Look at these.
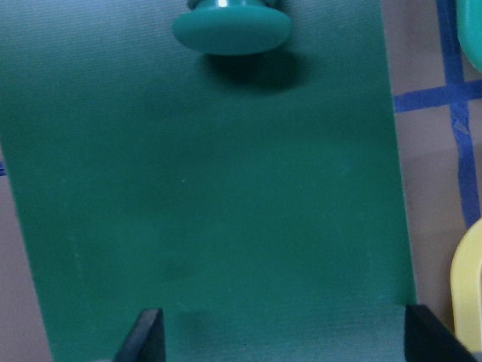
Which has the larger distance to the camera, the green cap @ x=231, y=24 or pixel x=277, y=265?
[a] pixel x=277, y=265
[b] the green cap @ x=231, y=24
a
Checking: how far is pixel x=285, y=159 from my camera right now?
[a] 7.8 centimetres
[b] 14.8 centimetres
b
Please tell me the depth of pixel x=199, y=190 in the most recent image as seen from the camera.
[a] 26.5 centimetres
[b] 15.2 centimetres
b
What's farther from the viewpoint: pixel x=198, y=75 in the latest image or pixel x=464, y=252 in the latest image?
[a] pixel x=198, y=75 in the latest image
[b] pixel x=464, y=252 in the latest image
b
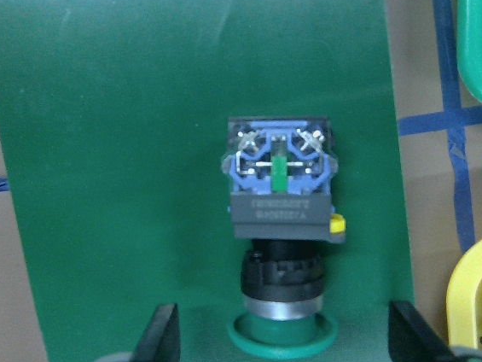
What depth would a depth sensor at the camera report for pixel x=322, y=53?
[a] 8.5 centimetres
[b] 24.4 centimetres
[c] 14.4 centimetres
c
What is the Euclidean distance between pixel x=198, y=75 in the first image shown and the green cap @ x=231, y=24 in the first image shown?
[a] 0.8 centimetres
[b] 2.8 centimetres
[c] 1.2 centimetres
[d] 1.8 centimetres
b
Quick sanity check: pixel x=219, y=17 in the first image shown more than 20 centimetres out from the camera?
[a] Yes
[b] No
b
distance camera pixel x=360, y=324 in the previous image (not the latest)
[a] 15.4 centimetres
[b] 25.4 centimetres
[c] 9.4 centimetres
a
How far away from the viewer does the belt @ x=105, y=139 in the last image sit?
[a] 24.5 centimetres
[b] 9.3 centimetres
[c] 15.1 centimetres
c
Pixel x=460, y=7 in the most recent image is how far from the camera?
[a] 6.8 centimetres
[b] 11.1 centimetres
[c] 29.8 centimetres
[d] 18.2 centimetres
d
